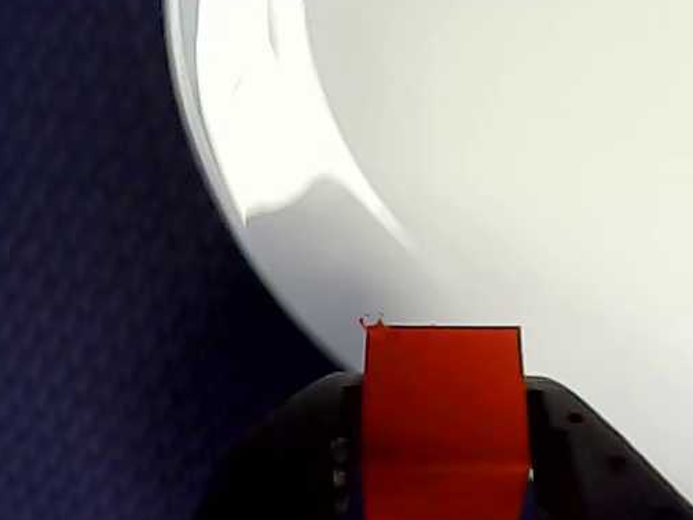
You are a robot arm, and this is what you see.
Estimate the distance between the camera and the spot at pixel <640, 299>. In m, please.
Roughly 0.184 m.
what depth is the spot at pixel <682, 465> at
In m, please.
It's roughly 0.187 m from the lens.
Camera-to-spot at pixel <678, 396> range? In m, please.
It's roughly 0.185 m from the lens.
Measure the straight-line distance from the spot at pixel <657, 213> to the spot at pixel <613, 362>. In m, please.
About 0.041 m.
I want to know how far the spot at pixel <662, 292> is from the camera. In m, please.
It's 0.181 m away.
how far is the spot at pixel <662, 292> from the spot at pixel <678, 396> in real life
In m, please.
That's roughly 0.030 m.
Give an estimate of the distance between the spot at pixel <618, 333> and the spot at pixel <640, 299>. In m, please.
That's roughly 0.011 m.
